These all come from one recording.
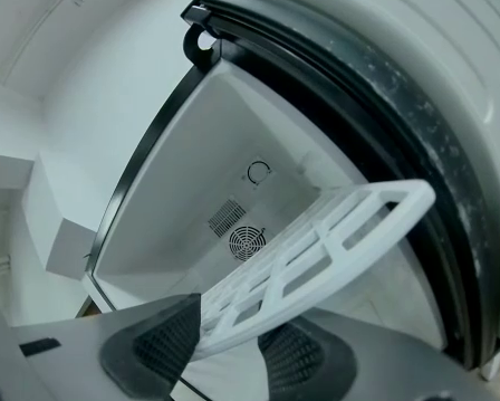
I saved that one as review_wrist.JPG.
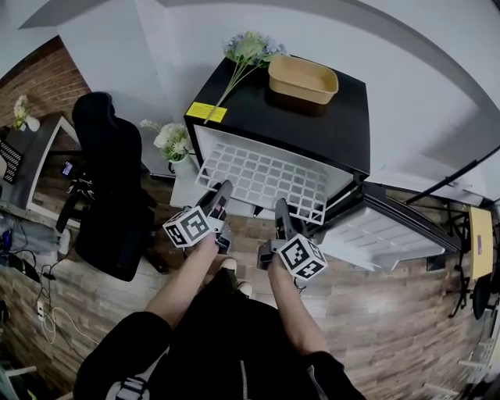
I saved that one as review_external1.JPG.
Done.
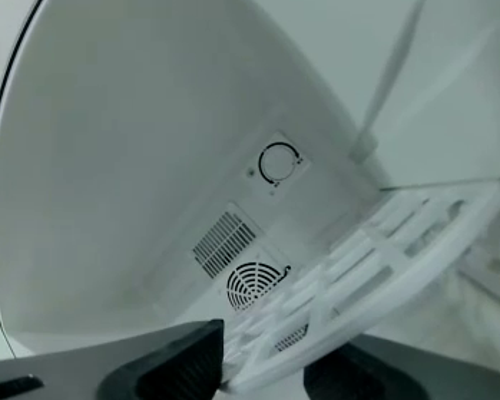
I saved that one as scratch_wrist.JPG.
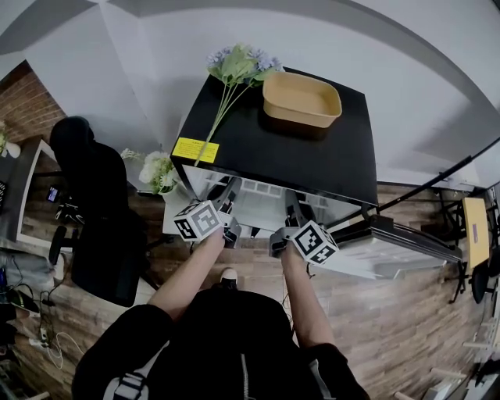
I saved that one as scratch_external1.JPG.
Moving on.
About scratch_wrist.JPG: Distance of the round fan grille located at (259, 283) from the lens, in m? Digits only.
0.239
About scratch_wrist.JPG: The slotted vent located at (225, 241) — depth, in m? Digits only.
0.257
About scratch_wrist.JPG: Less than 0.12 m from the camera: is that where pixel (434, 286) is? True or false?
False
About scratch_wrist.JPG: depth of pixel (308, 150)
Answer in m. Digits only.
0.218
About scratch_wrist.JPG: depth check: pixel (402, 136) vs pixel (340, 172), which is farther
pixel (340, 172)
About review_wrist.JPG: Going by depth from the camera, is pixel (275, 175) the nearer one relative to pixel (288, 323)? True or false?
False
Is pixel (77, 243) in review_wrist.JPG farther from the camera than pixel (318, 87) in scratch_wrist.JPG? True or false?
True
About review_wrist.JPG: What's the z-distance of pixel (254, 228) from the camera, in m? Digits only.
0.346
